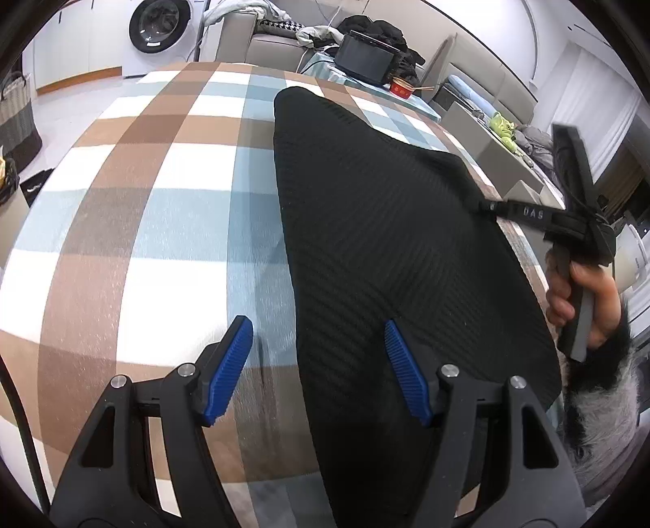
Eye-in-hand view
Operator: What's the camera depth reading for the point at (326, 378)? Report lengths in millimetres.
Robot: Around 111 millimetres
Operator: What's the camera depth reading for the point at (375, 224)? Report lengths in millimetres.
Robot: Around 173 millimetres
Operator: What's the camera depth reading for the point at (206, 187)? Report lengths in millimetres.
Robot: Around 180 millimetres
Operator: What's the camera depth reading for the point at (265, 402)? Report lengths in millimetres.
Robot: Around 116 millimetres
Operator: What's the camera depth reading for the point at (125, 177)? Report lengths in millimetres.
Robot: Around 157 millimetres
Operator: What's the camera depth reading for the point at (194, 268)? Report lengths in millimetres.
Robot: Around 142 millimetres
